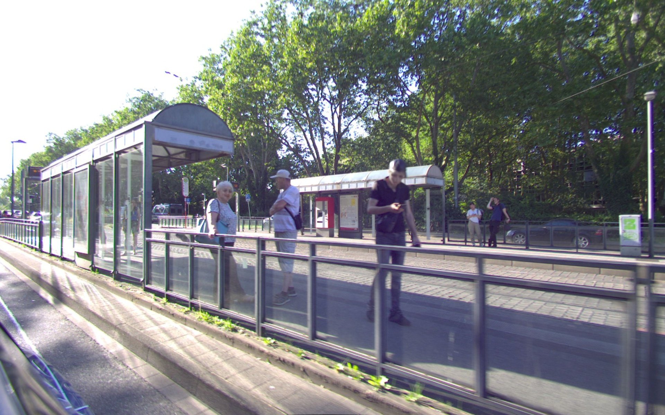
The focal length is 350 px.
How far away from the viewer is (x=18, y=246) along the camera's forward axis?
1307 centimetres

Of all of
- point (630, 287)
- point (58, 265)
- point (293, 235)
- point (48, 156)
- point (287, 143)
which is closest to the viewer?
point (293, 235)

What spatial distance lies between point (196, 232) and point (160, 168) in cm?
522

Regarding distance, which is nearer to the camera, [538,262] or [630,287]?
[630,287]

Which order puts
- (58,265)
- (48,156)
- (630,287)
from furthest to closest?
(48,156) → (58,265) → (630,287)

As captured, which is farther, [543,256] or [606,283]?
[543,256]

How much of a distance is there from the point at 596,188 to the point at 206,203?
88.0 ft

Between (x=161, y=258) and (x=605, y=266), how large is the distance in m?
11.1

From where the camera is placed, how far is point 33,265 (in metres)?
8.94

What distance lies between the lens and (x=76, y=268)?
773 centimetres

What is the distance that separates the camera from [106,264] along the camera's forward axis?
26.6 feet

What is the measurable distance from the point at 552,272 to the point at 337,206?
1033cm

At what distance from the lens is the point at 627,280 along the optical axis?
7708mm

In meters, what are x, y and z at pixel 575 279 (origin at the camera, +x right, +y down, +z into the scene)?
(5.60, 1.61, 7.82)

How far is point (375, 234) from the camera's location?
3701 millimetres

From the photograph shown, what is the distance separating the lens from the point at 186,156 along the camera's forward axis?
780 centimetres

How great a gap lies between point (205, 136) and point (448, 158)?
2275cm

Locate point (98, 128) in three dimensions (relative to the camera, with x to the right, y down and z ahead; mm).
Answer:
(-39286, -13030, 59285)

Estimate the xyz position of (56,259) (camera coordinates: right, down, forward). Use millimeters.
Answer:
(-7217, 1374, 9212)

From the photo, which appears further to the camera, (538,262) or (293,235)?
(538,262)

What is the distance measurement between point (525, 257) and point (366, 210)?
7.95 m

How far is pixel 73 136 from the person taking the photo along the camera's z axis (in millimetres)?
73779

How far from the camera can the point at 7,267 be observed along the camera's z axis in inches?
372
